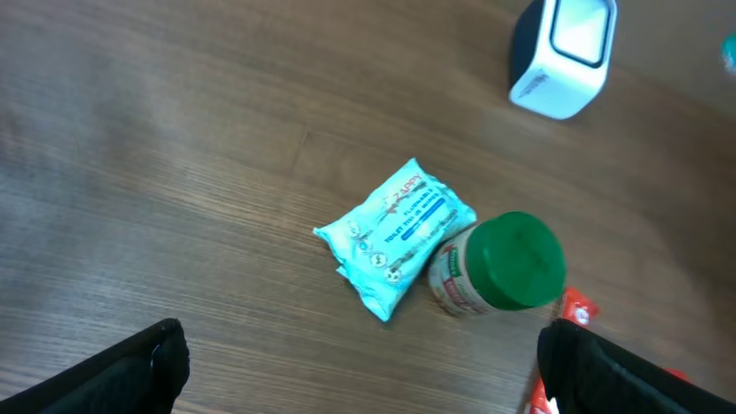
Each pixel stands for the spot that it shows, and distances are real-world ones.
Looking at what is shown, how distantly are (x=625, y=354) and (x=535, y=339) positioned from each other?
0.937 ft

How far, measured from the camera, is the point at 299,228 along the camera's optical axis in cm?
29.8

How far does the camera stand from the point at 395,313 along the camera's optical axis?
0.297 meters

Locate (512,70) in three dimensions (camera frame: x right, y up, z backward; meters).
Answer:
(0.169, 0.161, -0.434)

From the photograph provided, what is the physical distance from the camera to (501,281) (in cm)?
23.9

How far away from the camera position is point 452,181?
1.185ft

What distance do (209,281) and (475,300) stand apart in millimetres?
188

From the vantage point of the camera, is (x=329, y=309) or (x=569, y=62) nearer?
(x=329, y=309)

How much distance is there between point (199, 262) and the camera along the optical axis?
0.266 meters

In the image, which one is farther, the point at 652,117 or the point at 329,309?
the point at 652,117

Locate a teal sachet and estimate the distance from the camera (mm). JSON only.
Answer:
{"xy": [393, 235], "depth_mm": 292}

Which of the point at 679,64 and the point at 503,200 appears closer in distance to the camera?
the point at 503,200

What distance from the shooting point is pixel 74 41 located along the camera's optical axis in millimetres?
296

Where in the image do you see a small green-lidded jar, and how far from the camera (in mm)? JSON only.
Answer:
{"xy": [500, 267], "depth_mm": 242}

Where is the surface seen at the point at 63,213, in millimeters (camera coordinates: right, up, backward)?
(-207, -3, -251)

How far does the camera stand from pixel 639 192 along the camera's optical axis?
44.3cm

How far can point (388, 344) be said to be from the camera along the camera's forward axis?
0.938 feet

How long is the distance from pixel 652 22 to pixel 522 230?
0.414 m

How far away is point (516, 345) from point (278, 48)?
1.137 ft
